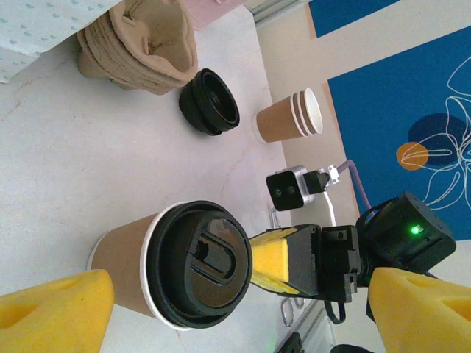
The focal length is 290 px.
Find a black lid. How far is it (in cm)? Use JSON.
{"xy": [199, 255], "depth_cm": 18.3}
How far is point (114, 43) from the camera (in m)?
0.222
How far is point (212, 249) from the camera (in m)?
0.190
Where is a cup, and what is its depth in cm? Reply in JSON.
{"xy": [293, 118], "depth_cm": 51.9}
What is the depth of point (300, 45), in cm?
74.1
